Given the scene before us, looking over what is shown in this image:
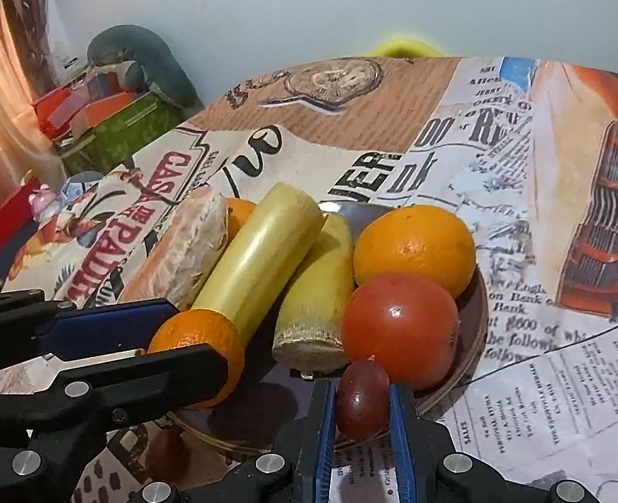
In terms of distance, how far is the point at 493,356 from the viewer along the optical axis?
15.3 cm

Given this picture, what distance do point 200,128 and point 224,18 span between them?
1.06m

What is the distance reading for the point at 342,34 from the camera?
1120mm

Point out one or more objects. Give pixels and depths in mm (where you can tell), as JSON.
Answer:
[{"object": "mandarin", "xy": [202, 336]}, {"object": "tomato", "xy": [399, 322], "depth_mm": 129}, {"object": "small dark red fruit", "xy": [362, 397], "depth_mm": 111}]

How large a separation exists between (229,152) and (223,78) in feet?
3.93

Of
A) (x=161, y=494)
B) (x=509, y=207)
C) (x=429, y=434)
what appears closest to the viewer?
(x=161, y=494)

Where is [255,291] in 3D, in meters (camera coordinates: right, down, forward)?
(-0.025, 0.018, 0.167)

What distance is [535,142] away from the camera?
273 millimetres

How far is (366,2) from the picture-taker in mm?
1008

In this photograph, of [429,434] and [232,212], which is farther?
[232,212]

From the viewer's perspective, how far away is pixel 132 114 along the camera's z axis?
1338mm

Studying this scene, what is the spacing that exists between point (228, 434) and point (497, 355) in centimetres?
12.8

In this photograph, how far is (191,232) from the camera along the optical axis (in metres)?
0.17

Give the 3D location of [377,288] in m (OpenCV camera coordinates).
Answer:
(0.026, 0.014, 0.140)

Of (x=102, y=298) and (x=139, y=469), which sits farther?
(x=102, y=298)

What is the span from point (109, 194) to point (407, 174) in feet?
1.08

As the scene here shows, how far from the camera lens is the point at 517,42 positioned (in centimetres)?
88.8

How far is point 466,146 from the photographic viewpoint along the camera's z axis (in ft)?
0.97
